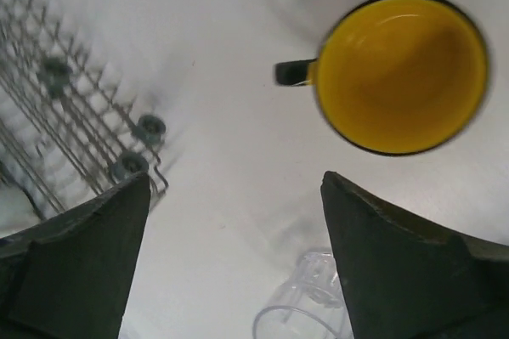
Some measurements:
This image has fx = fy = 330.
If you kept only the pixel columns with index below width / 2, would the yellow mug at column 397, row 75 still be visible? no
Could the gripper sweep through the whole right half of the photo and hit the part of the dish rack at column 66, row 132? no
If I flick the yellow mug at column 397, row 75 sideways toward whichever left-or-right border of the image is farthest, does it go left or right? left
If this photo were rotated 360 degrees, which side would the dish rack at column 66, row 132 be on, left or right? left
